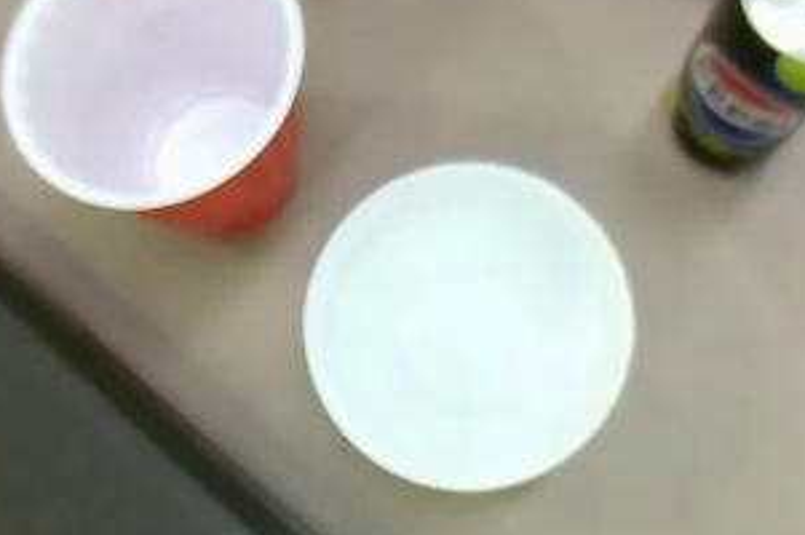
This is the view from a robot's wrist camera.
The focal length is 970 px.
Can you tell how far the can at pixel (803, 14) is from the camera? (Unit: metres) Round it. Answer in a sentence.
Along the camera's viewing axis, the can at pixel (803, 14) is 0.25 m out.
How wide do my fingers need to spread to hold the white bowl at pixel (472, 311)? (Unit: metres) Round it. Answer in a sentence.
The width of the white bowl at pixel (472, 311) is 0.11 m.
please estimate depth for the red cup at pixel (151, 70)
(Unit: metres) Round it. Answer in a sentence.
Along the camera's viewing axis, the red cup at pixel (151, 70) is 0.36 m out.
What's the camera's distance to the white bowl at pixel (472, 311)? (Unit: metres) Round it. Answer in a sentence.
The range from the camera to the white bowl at pixel (472, 311) is 0.34 m.
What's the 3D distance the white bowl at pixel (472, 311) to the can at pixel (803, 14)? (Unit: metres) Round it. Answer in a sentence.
Measured in 3D, the distance from the white bowl at pixel (472, 311) to the can at pixel (803, 14) is 0.15 m.
